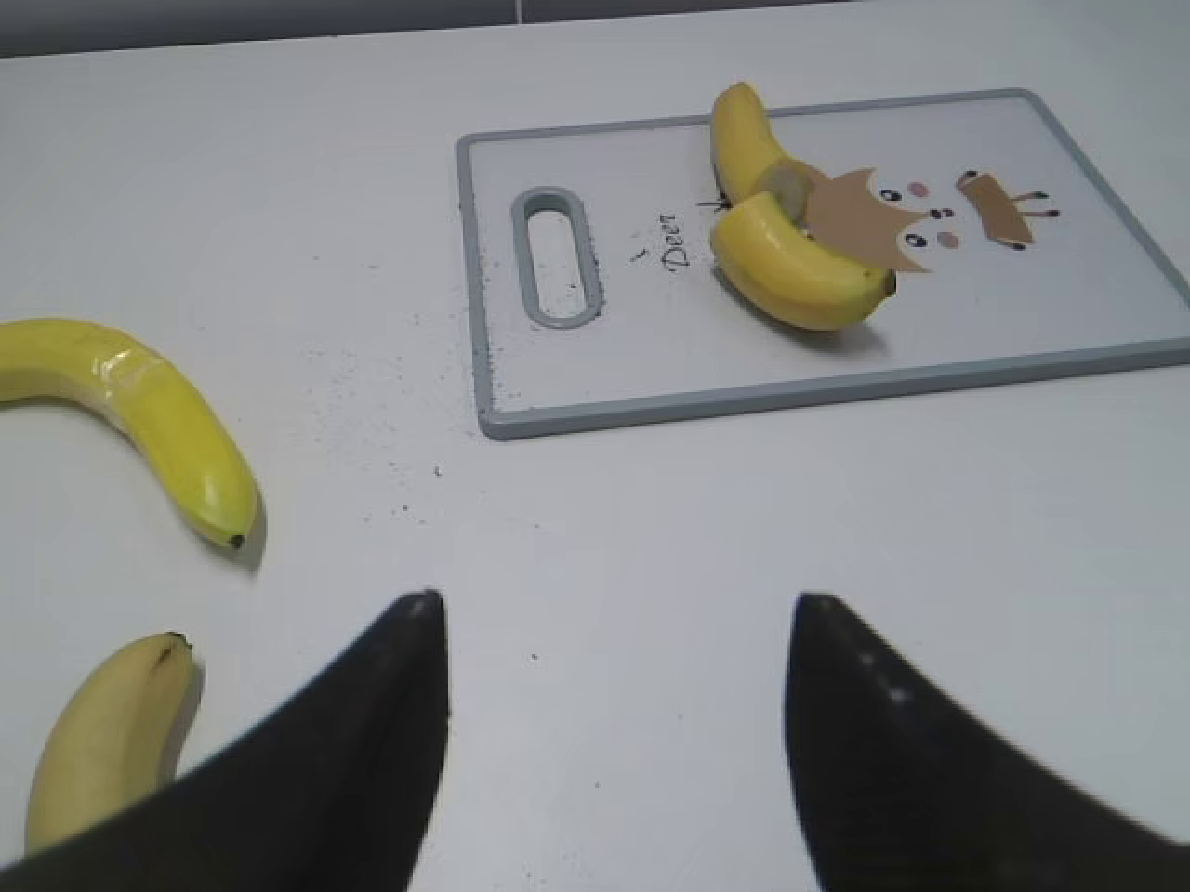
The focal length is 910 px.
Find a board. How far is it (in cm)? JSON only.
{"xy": [560, 372], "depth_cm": 42.8}
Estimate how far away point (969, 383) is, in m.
0.426
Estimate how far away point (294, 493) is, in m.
0.395
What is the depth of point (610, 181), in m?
0.517
